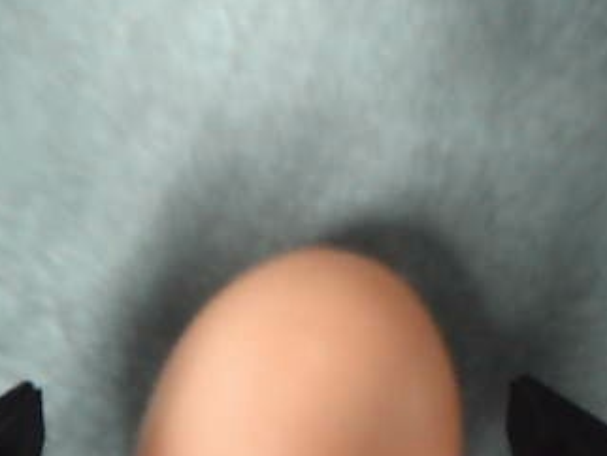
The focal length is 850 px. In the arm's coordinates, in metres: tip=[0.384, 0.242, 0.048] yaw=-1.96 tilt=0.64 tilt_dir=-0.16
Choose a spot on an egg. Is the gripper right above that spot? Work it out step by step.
Egg: at (300, 453)
Spot straight below the gripper: (279, 406)
Error right in the picture ≈ 0.005 m
Error up in the picture ≈ -0.005 m
Picture right, in the arm's axes = (cos(yaw), sin(yaw)) = (cos(-1.96), sin(-1.96)) = (-0.379, -0.925)
Picture up, in the arm's axes = (-sin(yaw), cos(yaw)) = (0.925, -0.379)
Move = error right × picture right + error up × picture up = 0.005 × (-0.379, -0.925) + (-0.005) × (0.925, -0.379) = (-0.007, -0.003) m
Goal = tip + move = (0.384, 0.242) + (-0.007, -0.003) = (0.377, 0.239) m
Length of the move = √((-0.007)² + (-0.003)²) = 0.008 m
Lined up (within 0.02 m)? 0.008 < 0.02, so yes
